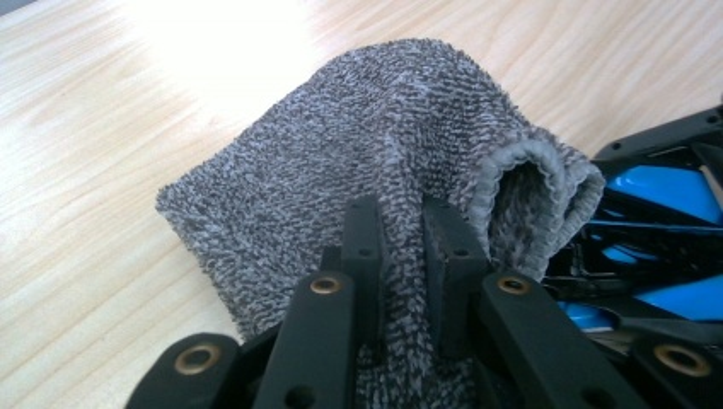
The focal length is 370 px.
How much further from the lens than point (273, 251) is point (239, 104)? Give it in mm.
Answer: Point (239, 104) is farther from the camera than point (273, 251) by 92 millimetres.
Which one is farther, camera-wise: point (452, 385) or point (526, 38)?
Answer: In terms of distance to the camera, between point (452, 385) and point (526, 38) the larger belongs to point (526, 38).
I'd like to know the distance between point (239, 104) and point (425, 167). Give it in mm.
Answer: Going straight from point (239, 104) to point (425, 167) covers 129 millimetres.
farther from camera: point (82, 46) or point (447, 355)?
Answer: Of point (82, 46) and point (447, 355), the one sitting further away is point (82, 46).
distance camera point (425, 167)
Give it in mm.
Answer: Point (425, 167) lies at roughly 96 millimetres from the camera.
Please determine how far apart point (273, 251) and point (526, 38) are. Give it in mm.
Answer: Measured in 3D, the distance from point (273, 251) to point (526, 38) is 188 millimetres.
